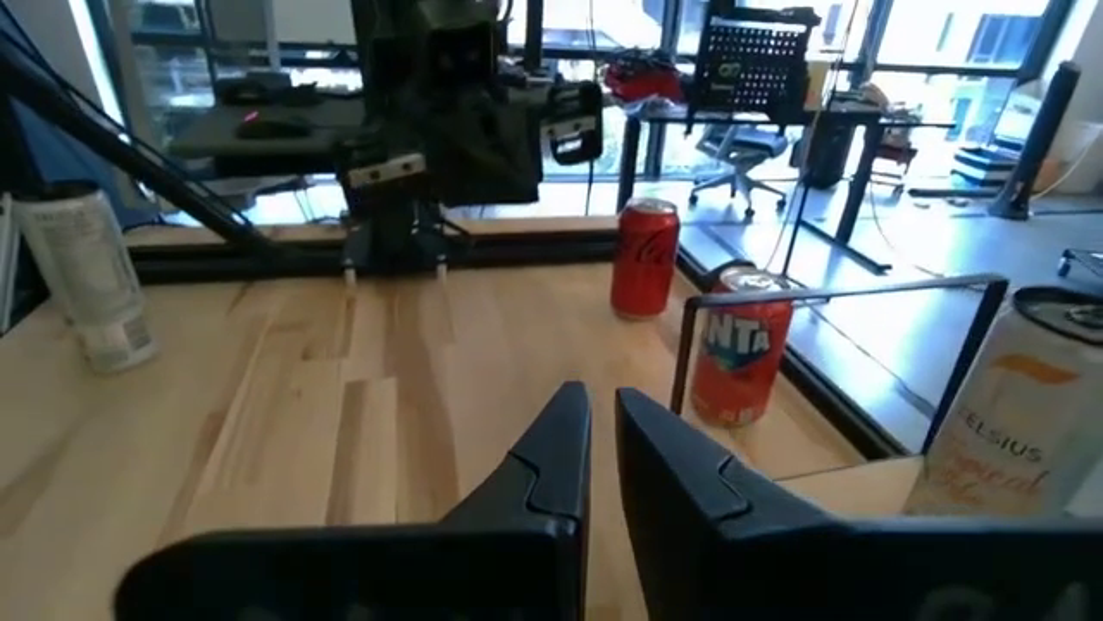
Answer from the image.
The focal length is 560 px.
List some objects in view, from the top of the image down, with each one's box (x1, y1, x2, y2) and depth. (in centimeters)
- black office chair: [689, 124, 789, 217], 364.7 cm
- white Celsius can: [12, 181, 157, 373], 42.3 cm
- red soda can: [610, 198, 679, 319], 57.2 cm
- red soda can: [691, 264, 793, 426], 43.9 cm
- black wire frame: [669, 274, 1010, 459], 44.1 cm
- white Celsius can: [905, 288, 1103, 516], 24.0 cm

